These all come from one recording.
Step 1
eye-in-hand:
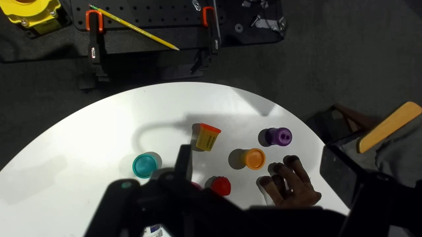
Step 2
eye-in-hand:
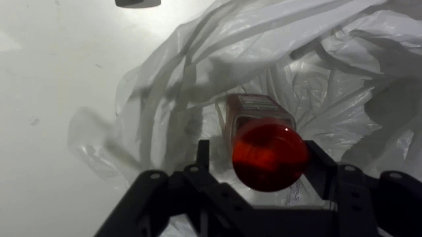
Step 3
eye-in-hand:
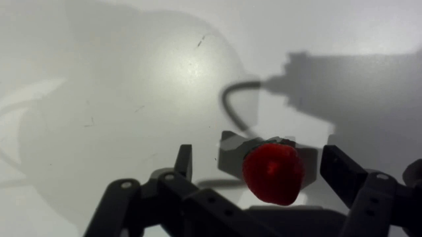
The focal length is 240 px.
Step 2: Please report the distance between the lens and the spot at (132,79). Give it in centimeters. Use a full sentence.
The spot at (132,79) appears at a camera distance of 23 centimetres.
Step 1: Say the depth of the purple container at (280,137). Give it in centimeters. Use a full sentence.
Along the camera's viewing axis, the purple container at (280,137) is 58 centimetres out.
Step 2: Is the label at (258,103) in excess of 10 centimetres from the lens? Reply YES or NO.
YES
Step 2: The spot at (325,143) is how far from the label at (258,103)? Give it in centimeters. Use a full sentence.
The direct distance between the label at (258,103) and the spot at (325,143) works out to 10 centimetres.
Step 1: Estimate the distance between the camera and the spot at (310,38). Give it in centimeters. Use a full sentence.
The camera is separated from the spot at (310,38) by 146 centimetres.
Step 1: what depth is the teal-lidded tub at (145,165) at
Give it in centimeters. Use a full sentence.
From where the picture was taken, the teal-lidded tub at (145,165) is about 50 centimetres away.
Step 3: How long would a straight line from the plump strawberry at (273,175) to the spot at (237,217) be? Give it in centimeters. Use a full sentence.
The spot at (237,217) lies at a distance from the plump strawberry at (273,175) of about 10 centimetres.
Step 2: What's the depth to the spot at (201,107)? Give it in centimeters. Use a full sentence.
From the lens, the spot at (201,107) is about 23 centimetres away.
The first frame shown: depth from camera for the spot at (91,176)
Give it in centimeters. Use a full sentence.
From where the picture was taken, the spot at (91,176) is about 52 centimetres away.
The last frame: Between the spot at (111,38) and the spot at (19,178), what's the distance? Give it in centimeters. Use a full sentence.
A straight line from the spot at (111,38) to the spot at (19,178) would be 19 centimetres long.
